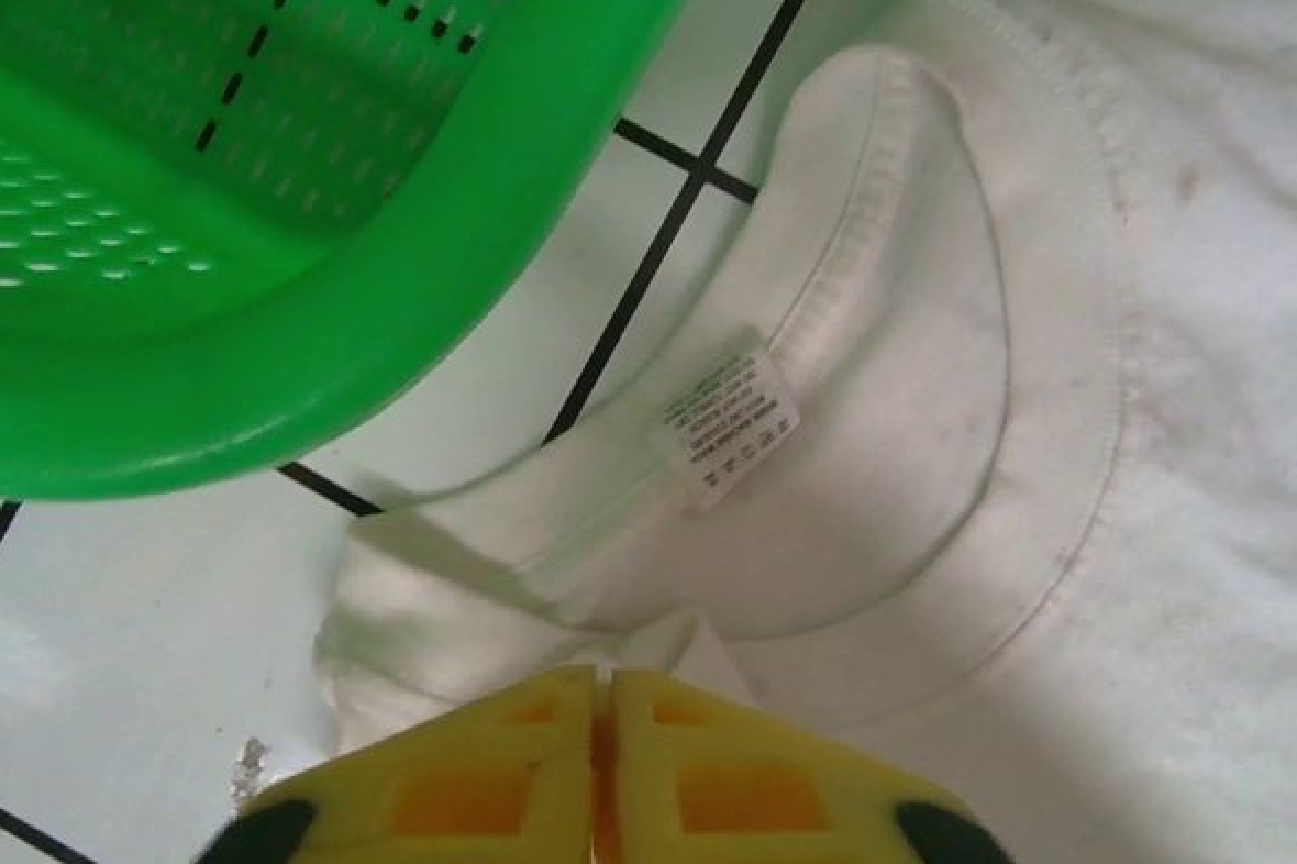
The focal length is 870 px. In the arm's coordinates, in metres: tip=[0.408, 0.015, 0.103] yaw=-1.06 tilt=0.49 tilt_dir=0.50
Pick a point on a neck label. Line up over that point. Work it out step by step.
Neck label: at (730, 423)
Where the gripper would land: (596, 566)
Offset right in the picture ≈ 0.030 m
Offset up in the picture ≈ 0.030 m
Picture right, in the arm's axes = (cos(yaw), sin(yaw)) = (cos(-1.06), sin(-1.06)) = (0.489, -0.872)
Picture up, in the arm's axes = (-sin(yaw), cos(yaw)) = (0.872, 0.489)
Move = offset right * picture right + offset up * picture up = 0.030 * (0.489, -0.872) + 0.030 * (0.872, 0.489) = (0.041, -0.011) m
Goal = tip + move = (0.408, 0.015) + (0.041, -0.011) = (0.449, 0.004) m
Length of the move = sqrt(0.041^2 + (-0.011)^2) = 0.042 m
Already lined up (within 0.02 m)? 0.042 >= 0.02, so no
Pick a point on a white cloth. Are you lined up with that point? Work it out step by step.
White cloth: at (1034, 522)
Where the gripper would land: (596, 566)
Offset right in the picture ≈ 0.094 m
Offset up in the picture ≈ 0.009 m
Picture right, in the arm's axes = (cos(yaw), sin(yaw)) = (cos(-1.06), sin(-1.06)) = (0.489, -0.872)
Picture up, in the arm's axes = (-sin(yaw), cos(yaw)) = (0.872, 0.489)
Move = offset right * picture right + offset up * picture up = 0.094 * (0.489, -0.872) + 0.009 * (0.872, 0.489) = (0.054, -0.078) m
Goal = tip + move = (0.408, 0.015) + (0.054, -0.078) = (0.462, -0.063) m
Length of the move = sqrt(0.054^2 + (-0.078)^2) = 0.095 m
Lined up (within 0.02 m)? 0.095 >= 0.02, so no
